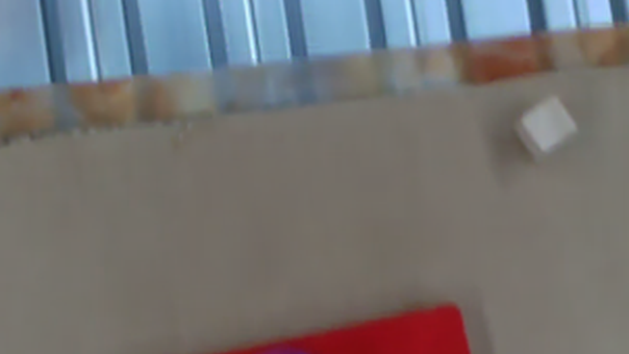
sensor-to-spot at (x=396, y=121) distance - 0.46m
depth at the spot at (x=492, y=307) - 0.45m
the spot at (x=538, y=194) depth value - 0.46m
true distance the spot at (x=305, y=42) to the spot at (x=492, y=307) - 0.16m
depth reading for the spot at (x=455, y=196) - 0.46m
depth of the spot at (x=219, y=40) - 0.48m
